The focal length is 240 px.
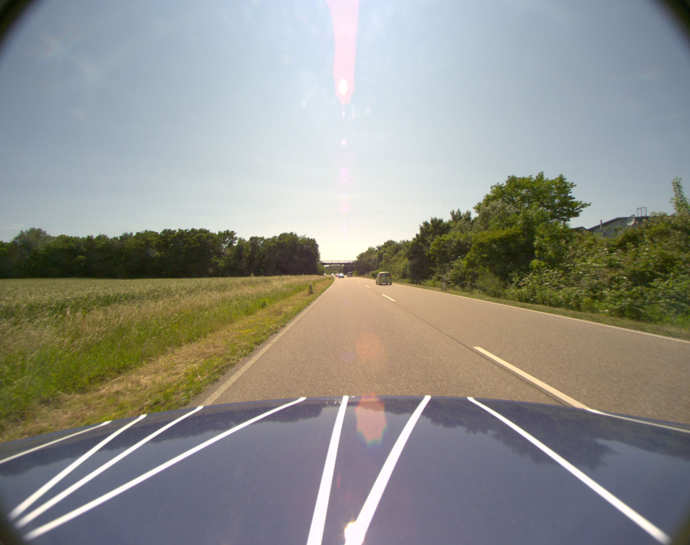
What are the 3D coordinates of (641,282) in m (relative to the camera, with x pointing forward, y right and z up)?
(8.57, 10.46, -0.26)

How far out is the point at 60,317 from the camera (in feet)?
21.6

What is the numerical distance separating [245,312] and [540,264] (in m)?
14.5

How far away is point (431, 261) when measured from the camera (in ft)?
94.4

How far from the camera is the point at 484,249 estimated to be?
1754 cm

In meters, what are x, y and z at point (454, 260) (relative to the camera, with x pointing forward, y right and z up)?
(22.67, 10.13, 1.35)

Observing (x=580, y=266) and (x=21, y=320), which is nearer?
(x=21, y=320)

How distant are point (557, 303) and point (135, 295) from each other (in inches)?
683

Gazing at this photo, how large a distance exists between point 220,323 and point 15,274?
121 meters

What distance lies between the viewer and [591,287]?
9.52 meters

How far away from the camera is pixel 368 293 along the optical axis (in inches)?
757

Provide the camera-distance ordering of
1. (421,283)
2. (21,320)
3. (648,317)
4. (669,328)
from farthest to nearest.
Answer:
(421,283), (648,317), (669,328), (21,320)

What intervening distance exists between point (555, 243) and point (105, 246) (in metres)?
112

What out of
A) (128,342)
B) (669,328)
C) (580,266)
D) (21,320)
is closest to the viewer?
(128,342)

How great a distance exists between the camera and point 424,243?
3090 centimetres

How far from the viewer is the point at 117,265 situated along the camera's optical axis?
258ft

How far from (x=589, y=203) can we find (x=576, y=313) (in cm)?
2577

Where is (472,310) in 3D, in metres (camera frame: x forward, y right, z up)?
(9.86, 5.13, -1.43)

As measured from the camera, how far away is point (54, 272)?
77453 millimetres

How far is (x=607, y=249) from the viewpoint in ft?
36.9

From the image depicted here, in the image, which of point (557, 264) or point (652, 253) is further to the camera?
point (557, 264)

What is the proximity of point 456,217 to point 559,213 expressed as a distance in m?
11.0

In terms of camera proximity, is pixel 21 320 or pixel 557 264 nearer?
pixel 21 320
